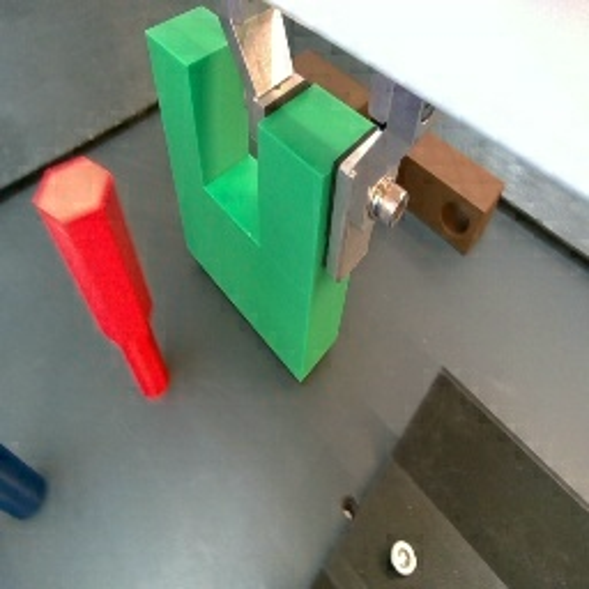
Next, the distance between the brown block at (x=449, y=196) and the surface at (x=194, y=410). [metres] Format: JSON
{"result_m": 0.185}
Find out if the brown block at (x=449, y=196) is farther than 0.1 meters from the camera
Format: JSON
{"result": true}
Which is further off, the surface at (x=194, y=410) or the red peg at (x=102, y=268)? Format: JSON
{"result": "surface at (x=194, y=410)"}
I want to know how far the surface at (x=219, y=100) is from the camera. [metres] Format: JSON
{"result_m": 0.171}
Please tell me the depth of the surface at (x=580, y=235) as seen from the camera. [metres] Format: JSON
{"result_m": 0.238}
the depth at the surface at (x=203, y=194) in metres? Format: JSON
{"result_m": 0.191}
